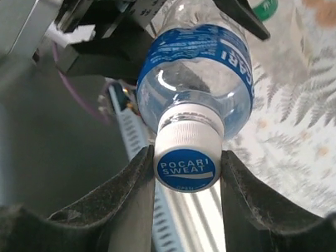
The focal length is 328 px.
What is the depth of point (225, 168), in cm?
12.7
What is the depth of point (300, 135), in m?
0.43
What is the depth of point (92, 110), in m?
0.65
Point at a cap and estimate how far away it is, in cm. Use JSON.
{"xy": [189, 132], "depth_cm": 13.3}
